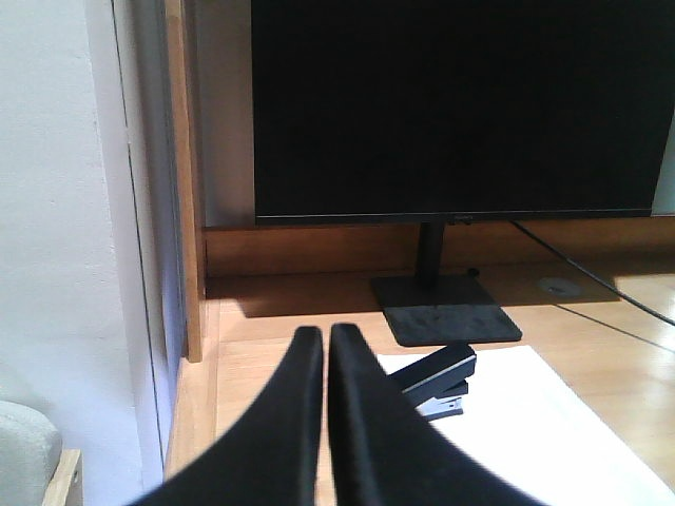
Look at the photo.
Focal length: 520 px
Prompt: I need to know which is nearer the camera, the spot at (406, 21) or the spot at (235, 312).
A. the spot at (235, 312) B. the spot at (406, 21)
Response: B. the spot at (406, 21)

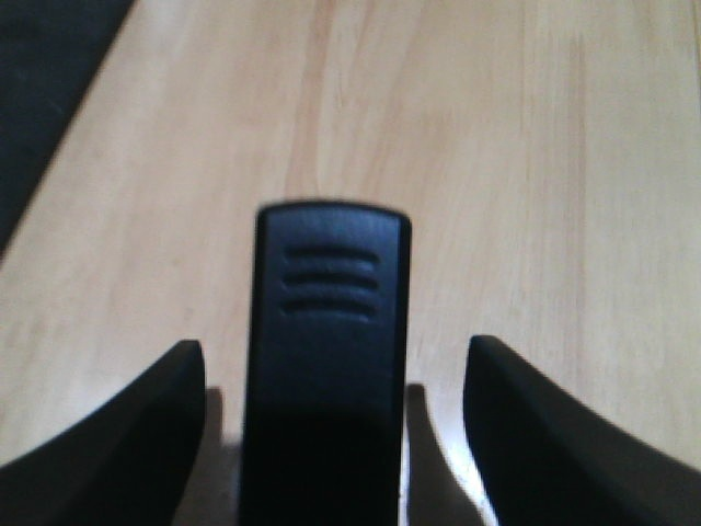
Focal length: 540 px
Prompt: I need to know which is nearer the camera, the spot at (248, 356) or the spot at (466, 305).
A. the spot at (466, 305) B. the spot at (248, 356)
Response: B. the spot at (248, 356)

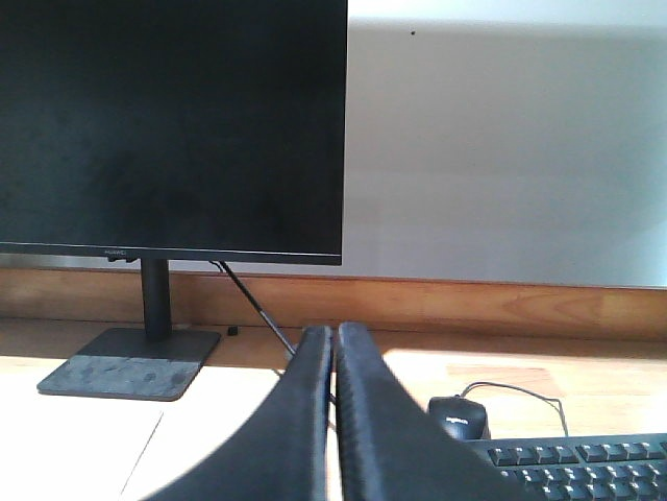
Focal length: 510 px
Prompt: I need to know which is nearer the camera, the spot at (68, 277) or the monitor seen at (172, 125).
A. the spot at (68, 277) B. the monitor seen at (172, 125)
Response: B. the monitor seen at (172, 125)

